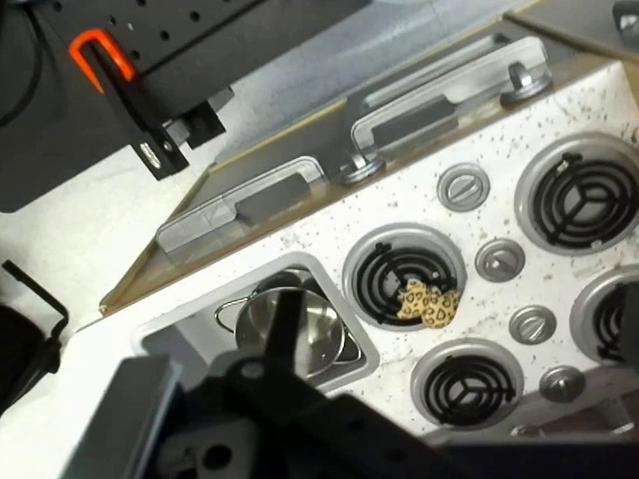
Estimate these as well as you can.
Checking: how far is the pot at (322, 339) from my camera right now? 27.4 inches
Say which is nearer to the lens: the surface at (568, 342) or the surface at (203, 341). the surface at (568, 342)
The surface at (259, 141) is how far from the camera? 47.4 inches
How far off is the surface at (438, 272) from whoever took this picture? 24.0 inches
I need to know which of the surface at (205, 223) and the surface at (496, 453) is farther from the camera. the surface at (205, 223)
distance from camera to the surface at (185, 286)? 26.2 inches
Distance between the pot at (322, 339) and the surface at (259, 141) please 24.1 inches
